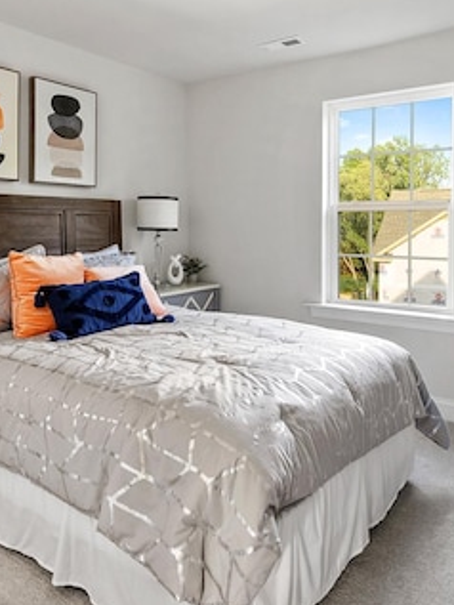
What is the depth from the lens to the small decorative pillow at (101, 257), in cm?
347.1
